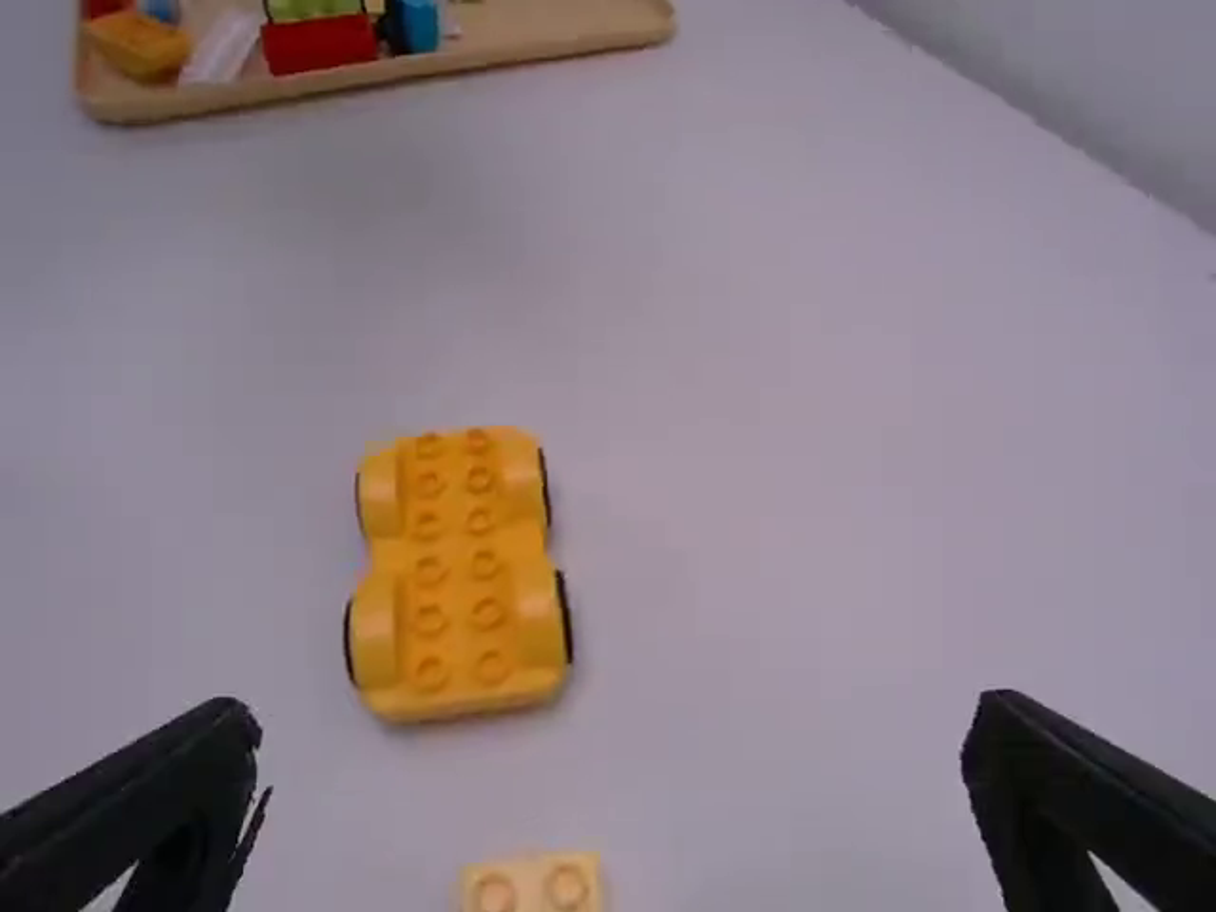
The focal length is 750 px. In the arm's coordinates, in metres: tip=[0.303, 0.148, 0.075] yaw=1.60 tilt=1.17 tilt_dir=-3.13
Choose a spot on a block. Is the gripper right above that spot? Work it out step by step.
Block: at (534, 884)
Going straight down, the gripper lands at: (600, 901)
Error right in the picture ≈ -0.015 m
Error up in the picture ≈ 0.003 m
Picture right, in the arm's axes = (cos(yaw), sin(yaw)) = (cos(1.60), sin(1.60)) = (-0.029, 1.000)
Picture up, in the arm's axes = (-sin(yaw), cos(yaw)) = (-1.000, -0.029)
Move = error right × picture right + error up × picture up = -0.015 × (-0.029, 1.000) + 0.003 × (-1.000, -0.029) = (-0.003, -0.015) m
New position = tip + move = (0.303, 0.148) + (-0.003, -0.015) = (0.300, 0.133) m
Distance to move = √((-0.003)² + (-0.015)²) = 0.015 m
Lined up (within 0.02 m)? 0.015 < 0.02, so yes
